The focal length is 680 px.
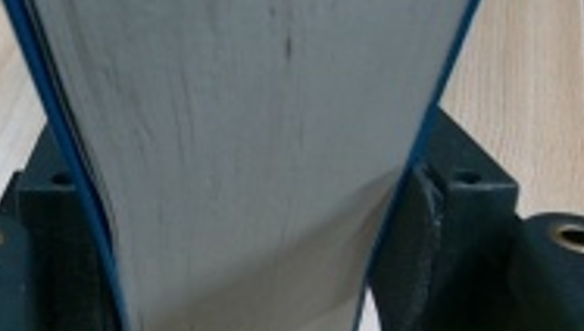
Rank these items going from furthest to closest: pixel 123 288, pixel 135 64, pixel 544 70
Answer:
pixel 544 70 > pixel 123 288 > pixel 135 64

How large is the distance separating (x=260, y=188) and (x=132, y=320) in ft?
0.09

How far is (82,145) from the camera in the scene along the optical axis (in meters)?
0.07

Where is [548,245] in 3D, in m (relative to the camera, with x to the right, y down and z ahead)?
(0.027, 0.009, 0.079)

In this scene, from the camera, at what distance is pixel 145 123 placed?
2.64 inches

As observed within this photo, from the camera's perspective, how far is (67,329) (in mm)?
83

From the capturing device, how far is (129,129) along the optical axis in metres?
0.07

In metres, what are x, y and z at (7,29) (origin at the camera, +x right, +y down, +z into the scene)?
(-0.115, -0.055, 0.260)

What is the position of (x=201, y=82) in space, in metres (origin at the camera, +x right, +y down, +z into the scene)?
(-0.009, -0.008, 0.065)

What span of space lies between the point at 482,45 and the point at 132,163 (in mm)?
245

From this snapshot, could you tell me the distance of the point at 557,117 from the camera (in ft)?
0.89

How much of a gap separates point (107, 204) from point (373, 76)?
0.03 metres

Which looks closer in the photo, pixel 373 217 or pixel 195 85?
pixel 195 85

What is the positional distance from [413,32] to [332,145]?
1.5 centimetres

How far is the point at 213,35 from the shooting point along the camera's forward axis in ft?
0.20

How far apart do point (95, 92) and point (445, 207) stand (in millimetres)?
43

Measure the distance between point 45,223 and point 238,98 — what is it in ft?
0.10

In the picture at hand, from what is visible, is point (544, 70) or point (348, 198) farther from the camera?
point (544, 70)

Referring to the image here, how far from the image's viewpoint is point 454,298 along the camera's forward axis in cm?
8.8

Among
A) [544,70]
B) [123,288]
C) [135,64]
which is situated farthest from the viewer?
[544,70]

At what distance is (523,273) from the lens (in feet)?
0.26

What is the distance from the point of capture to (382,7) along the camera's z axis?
0.218ft
